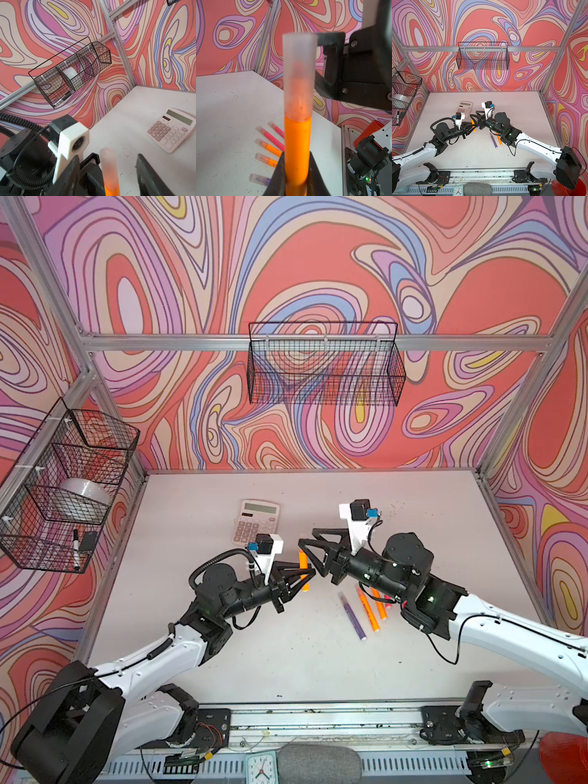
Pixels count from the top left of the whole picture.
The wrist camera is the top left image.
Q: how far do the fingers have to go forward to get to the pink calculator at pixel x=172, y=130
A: about 243 millimeters
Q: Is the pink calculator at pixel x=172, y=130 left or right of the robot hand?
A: right
